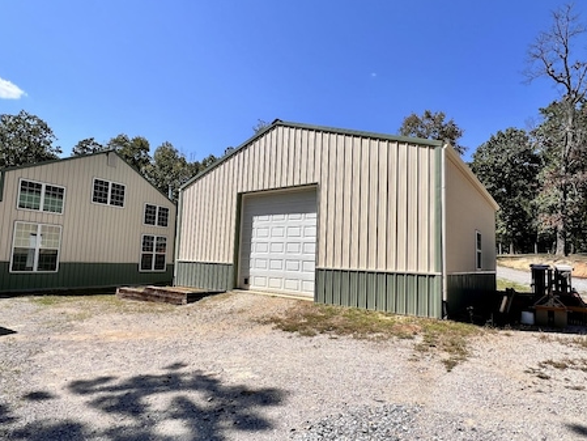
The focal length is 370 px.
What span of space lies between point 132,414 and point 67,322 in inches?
218

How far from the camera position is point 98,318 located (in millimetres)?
8367

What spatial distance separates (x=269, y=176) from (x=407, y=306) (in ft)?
18.3

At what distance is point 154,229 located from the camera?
18.7 meters

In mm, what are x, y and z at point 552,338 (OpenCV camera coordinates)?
(5092, 2329, 7155)

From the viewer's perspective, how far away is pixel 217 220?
12470mm

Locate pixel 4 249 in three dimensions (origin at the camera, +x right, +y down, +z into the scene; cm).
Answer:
(-1049, 107, 1326)

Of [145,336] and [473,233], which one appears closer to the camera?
[145,336]

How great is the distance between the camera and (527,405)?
3.82 metres

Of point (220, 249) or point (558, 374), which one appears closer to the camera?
point (558, 374)

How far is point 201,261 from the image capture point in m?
12.7

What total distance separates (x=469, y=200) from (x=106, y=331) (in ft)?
35.5

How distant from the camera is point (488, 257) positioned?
14.5m

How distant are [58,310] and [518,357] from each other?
33.9 ft

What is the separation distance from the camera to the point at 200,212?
1306 centimetres

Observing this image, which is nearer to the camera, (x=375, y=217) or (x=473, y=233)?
(x=375, y=217)

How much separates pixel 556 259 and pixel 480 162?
16815 millimetres

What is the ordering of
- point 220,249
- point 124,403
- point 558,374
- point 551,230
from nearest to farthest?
point 124,403
point 558,374
point 220,249
point 551,230

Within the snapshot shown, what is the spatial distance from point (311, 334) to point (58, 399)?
4286 millimetres

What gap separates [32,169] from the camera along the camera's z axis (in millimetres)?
14055

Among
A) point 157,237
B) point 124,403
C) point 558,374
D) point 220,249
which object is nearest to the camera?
point 124,403

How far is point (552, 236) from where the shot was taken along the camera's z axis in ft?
127

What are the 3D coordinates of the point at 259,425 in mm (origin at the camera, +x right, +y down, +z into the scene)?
(-307, 1851, 3234)
